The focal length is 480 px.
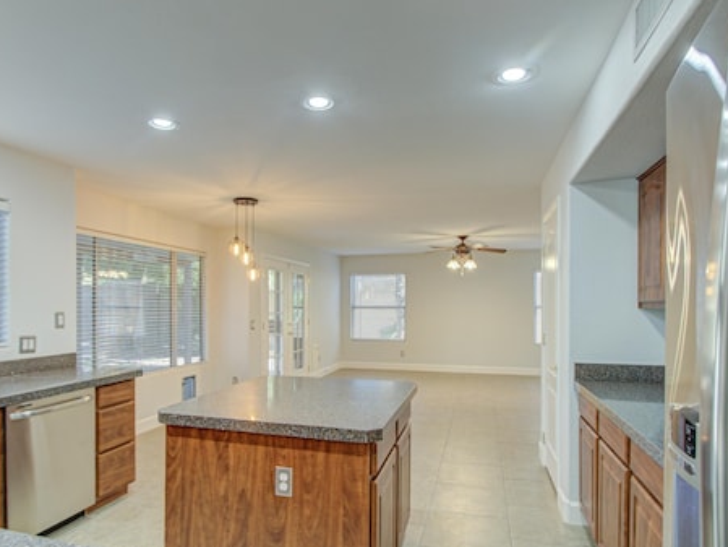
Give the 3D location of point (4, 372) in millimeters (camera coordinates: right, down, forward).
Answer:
(-2339, 642, 2998)

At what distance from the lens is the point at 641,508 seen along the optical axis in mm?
1840

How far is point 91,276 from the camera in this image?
437cm

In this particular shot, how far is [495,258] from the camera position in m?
9.12

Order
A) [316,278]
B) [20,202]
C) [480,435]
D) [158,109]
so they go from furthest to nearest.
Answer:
1. [316,278]
2. [480,435]
3. [20,202]
4. [158,109]

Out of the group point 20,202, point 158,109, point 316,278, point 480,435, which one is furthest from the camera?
point 316,278

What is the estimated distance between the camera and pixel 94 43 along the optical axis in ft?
6.15

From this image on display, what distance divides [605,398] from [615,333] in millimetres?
683

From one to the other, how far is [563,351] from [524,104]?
159 cm

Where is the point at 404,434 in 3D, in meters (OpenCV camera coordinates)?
(0.21, 0.86, 2.53)

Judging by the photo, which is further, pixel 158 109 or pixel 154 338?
pixel 154 338

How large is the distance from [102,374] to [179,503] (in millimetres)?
1492

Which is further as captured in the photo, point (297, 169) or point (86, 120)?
point (297, 169)

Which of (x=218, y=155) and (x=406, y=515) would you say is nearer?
(x=406, y=515)

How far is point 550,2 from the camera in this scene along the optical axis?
5.51 ft

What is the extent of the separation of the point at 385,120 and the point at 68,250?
2558 millimetres

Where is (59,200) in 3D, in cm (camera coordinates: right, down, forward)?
(-225, -54, 343)

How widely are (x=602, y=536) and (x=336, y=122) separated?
2571 millimetres

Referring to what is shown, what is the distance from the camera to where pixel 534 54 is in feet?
6.62

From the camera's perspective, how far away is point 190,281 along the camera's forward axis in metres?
5.85

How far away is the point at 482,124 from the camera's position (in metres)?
2.77

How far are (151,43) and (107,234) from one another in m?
3.06

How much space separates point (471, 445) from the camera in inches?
180
